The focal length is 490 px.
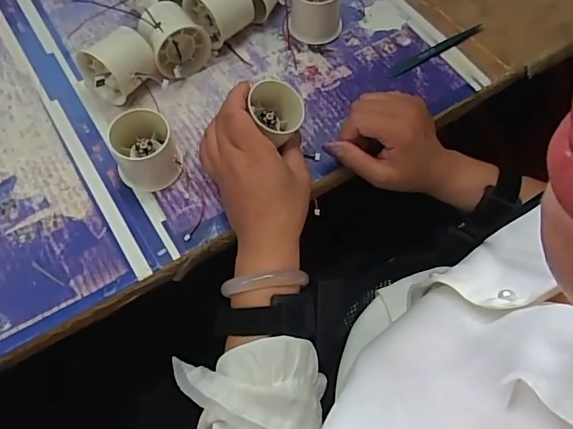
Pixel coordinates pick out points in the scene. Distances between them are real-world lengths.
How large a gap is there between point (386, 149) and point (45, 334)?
0.315 m

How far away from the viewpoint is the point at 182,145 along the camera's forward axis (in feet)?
1.494

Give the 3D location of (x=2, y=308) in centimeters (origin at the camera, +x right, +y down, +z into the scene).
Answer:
(-22.2, 7.4, 38.0)

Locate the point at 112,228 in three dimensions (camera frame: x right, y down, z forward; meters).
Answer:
(-0.149, 0.012, 0.416)

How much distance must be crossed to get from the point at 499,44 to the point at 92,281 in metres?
0.473

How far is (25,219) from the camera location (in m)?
0.417

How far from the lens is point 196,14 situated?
49.8cm

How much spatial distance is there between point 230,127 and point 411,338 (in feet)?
0.668

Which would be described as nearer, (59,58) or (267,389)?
(267,389)

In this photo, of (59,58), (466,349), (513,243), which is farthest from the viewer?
(59,58)

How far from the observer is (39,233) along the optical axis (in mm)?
411

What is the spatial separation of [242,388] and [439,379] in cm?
14.5

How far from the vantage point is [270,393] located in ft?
1.106

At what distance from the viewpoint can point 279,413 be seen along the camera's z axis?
0.341m

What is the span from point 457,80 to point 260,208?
0.266m

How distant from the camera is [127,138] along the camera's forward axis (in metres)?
0.428

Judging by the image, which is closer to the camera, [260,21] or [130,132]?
[130,132]

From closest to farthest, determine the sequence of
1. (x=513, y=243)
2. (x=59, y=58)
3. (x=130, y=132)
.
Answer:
(x=513, y=243)
(x=130, y=132)
(x=59, y=58)

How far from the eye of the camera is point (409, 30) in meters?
0.525

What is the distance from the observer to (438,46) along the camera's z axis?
0.511m

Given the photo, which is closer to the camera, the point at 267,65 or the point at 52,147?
the point at 52,147

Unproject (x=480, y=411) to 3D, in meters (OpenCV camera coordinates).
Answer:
(0.086, 0.087, 0.215)

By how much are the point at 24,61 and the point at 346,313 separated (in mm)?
407
